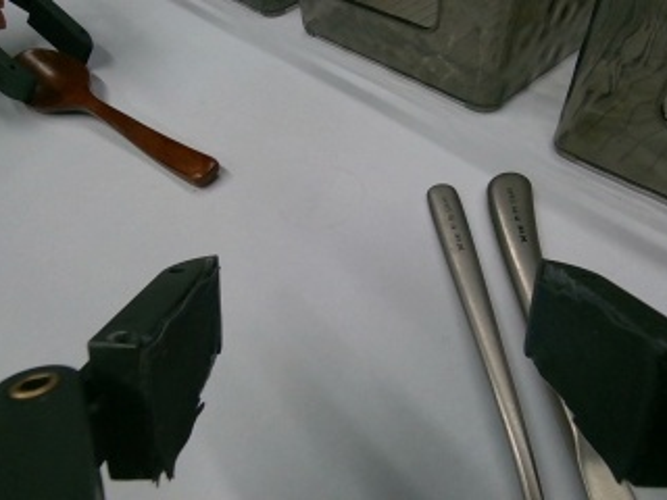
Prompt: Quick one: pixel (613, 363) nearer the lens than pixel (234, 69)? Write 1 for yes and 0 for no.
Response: 1

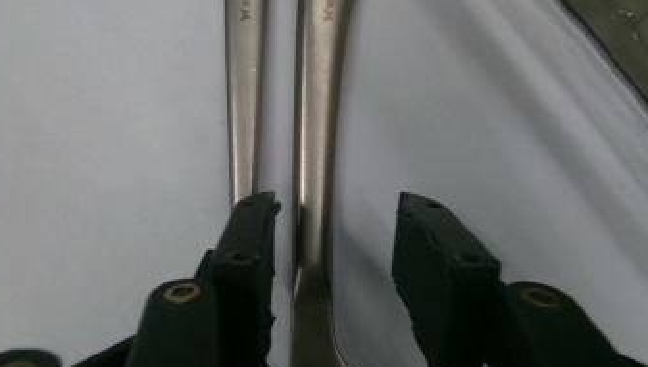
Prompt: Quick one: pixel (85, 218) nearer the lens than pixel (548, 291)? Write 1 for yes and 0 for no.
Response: 0

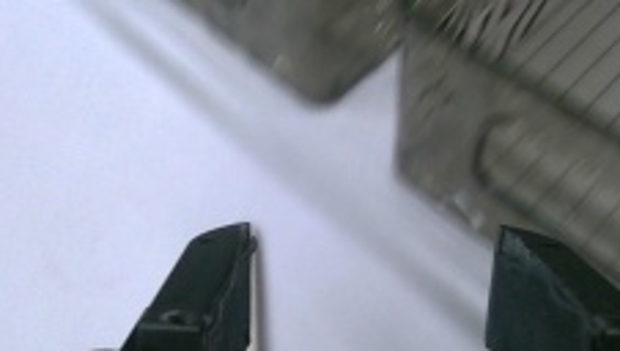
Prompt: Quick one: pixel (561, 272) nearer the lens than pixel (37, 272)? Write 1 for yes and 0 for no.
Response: 1

